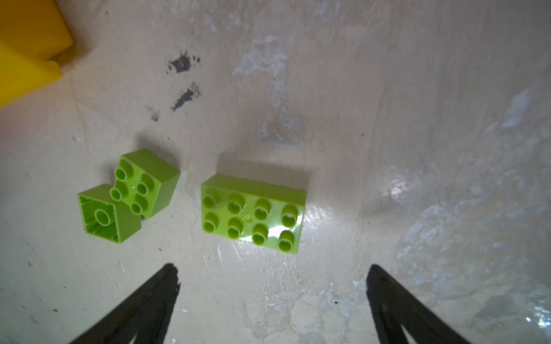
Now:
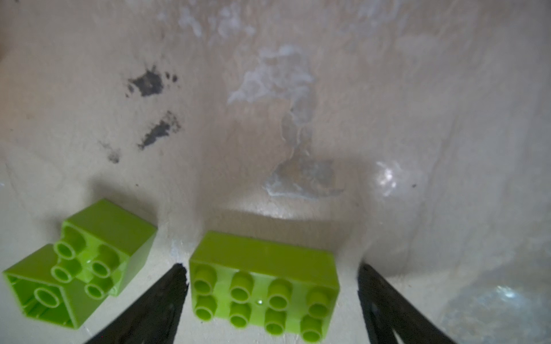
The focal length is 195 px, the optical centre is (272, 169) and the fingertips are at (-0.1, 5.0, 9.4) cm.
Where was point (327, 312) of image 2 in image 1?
[295, 223]
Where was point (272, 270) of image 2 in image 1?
[258, 193]
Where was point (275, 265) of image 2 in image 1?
[261, 192]
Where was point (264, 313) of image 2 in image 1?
[252, 229]
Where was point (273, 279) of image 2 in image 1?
[258, 198]
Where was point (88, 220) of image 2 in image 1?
[135, 158]
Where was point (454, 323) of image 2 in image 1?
[409, 259]
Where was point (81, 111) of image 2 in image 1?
[137, 84]
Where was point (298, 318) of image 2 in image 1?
[277, 236]
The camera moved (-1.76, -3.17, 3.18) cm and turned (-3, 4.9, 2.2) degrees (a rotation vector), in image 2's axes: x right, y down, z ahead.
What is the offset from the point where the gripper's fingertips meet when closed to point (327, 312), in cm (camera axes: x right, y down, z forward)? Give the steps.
In image 1: (295, 223)
Lens distortion: small
With the camera's turn undone = (295, 223) rotated by (3, -4.9, -2.2) degrees = (280, 211)
Disparity in y = 211 - 312 = -101 px
Pixels from centre = 211 - 169 = 42 px
Depth = (focal length × move down - pixels from centre × move ahead) / disparity = (195 × (-3.17) - 42 × 3.18) / (-101) = (-618.15 - 133.56) / (-101) = -751.71 / (-101) = 7.4 cm
Right of the camera ≈ 2.1 cm
Down from the camera ≈ 5.1 cm
From the fingertips = (right, down, depth) - fingertips = (2.1, 5.1, 7.4) - (-0.1, 5.0, 9.4) = (2.2, 0.1, -2.0) cm
Between the fingers? maybe
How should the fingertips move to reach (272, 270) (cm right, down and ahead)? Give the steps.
In image 1: (258, 193)
Lens distortion: small
With the camera's turn undone = (258, 193) rotated by (3, -4.9, -2.2) degrees = (242, 184)
Disparity in y = 184 - 270 = -86 px
Pixels from centre = 184 - 169 = 15 px
Depth = (focal length × move down - pixels from centre × move ahead) / disparity = (195 × (-3.17) - 15 × 3.18) / (-86) = (-618.15 - 47.7) / (-86) = -665.85 / (-86) = 7.7 cm
Right of the camera ≈ 0.0 cm
Down from the camera ≈ 3.8 cm
From the fingertips = (right, down, depth) - fingertips = (0.0, 3.8, 7.7) - (-0.1, 5.0, 9.4) = (0.1, -1.2, -1.7) cm
Between the fingers? no
